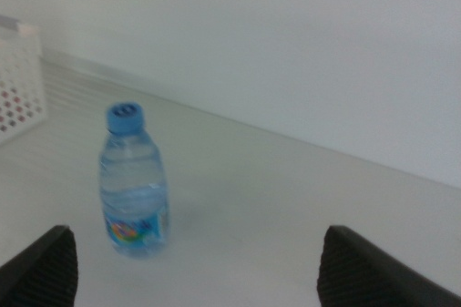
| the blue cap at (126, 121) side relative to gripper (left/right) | Left. |
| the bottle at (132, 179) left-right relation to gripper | Left. |
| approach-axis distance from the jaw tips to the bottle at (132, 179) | 22.6cm. |
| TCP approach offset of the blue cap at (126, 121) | 21.7cm. |
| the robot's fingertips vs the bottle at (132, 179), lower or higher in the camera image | Lower. |
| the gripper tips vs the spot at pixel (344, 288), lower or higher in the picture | Higher. |
